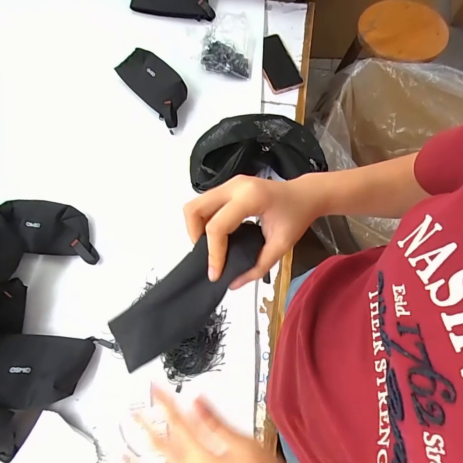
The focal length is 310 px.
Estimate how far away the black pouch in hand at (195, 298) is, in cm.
27.2
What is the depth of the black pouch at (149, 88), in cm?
66.8
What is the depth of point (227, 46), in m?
0.677
